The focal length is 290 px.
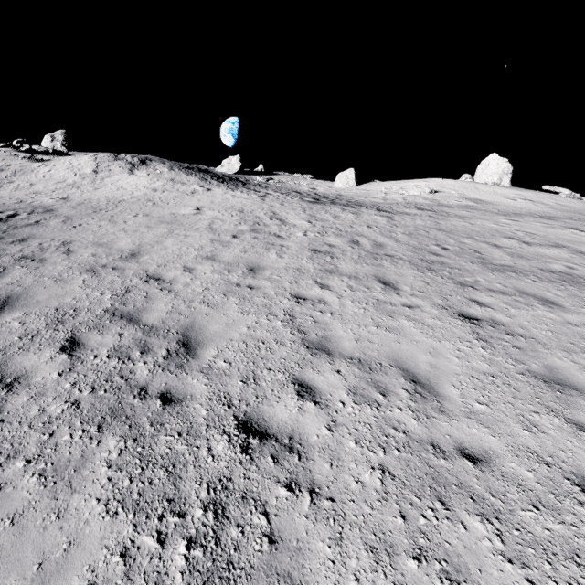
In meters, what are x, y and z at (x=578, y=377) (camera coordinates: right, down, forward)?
(5.04, 1.51, 5.16)

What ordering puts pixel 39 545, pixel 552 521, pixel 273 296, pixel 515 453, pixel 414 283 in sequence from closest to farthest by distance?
pixel 39 545 → pixel 552 521 → pixel 515 453 → pixel 273 296 → pixel 414 283

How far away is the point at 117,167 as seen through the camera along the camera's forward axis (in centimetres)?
2739

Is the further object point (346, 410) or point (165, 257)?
point (165, 257)

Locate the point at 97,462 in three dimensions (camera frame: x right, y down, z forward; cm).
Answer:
(-220, 191, 329)

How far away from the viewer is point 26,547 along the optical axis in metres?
2.55

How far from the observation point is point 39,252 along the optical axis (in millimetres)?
9141

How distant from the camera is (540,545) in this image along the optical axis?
2.84 metres

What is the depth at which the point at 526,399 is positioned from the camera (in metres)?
4.62

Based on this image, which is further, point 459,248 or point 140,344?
point 459,248

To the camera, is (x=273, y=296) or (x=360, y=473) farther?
(x=273, y=296)

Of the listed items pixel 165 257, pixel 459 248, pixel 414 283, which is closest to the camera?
pixel 414 283

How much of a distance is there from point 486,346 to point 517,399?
1.49 m

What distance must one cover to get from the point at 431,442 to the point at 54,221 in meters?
16.0

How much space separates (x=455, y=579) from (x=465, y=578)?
9 centimetres

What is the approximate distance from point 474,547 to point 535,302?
291 inches

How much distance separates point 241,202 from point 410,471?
1997cm

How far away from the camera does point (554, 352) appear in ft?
19.2

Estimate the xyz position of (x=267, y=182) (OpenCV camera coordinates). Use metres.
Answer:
(-3.11, -13.63, 36.19)

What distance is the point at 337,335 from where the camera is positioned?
6.07 metres

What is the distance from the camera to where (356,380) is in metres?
4.83

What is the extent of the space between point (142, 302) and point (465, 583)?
6974 mm

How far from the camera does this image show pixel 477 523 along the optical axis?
2982mm
